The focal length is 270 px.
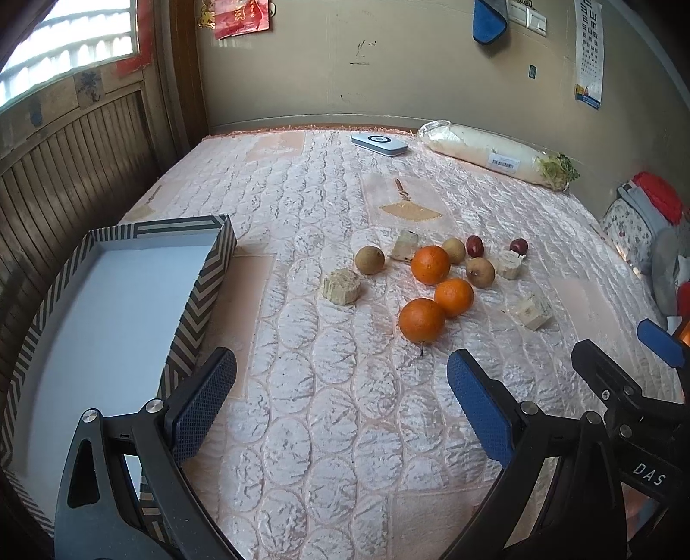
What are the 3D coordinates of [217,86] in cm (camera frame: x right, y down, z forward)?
(-36.4, -57.3, 55.8)

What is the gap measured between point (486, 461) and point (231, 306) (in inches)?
8.70

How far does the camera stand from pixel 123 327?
17.9 cm

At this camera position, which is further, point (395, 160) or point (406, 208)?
point (395, 160)

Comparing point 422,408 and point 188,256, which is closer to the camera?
point 422,408

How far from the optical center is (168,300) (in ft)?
0.66

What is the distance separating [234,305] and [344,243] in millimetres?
119

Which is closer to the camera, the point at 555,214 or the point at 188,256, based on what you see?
the point at 188,256

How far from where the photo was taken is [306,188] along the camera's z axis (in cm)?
33.2

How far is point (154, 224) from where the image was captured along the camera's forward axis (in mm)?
228

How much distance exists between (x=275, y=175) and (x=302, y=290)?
0.725ft

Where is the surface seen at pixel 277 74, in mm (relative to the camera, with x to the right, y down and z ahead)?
(-178, -577, 559)

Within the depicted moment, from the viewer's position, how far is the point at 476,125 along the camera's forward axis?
65.7cm

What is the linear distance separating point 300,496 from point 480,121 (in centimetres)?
94.6

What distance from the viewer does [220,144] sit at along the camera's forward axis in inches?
18.82

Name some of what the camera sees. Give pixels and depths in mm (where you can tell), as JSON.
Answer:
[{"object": "wooden panel wall", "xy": [65, 172]}, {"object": "wrapped white radish", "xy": [487, 153], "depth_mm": 377}, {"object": "striped box", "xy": [203, 276], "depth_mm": 180}]

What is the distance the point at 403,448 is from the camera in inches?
5.31

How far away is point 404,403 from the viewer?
0.508 ft
